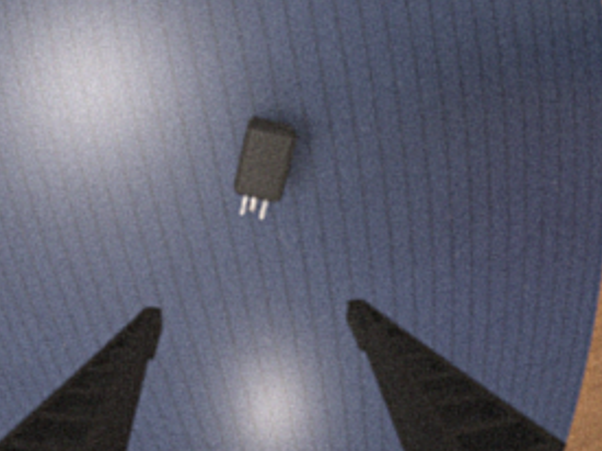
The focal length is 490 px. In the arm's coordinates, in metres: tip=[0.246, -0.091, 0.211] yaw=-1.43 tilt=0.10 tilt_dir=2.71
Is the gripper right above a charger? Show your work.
Charger: pixel (263, 160)
Going straight down, the gripper lands at: (258, 195)
Offset right in the image ≈ 0.004 m
Offset up in the image ≈ 0.030 m
Image right, in the arm's axes = (cos(yaw), sin(yaw)) = (cos(-1.43), sin(-1.43)) = (0.140, -0.990)
Image up, in the arm's axes = (-sin(yaw), cos(yaw)) = (0.990, 0.140)
Move = offset right · image right + offset up · image up = 0.004 · (0.140, -0.990) + 0.030 · (0.990, 0.140) = (0.030, 0.000) m
Goal = tip + move = (0.246, -0.091) + (0.030, 0.000) = (0.276, -0.091) m
Distance to move = √(0.030² + 0.000²) = 0.030 m
Lined up (within 0.02 m)? 0.030 ≥ 0.02, so no
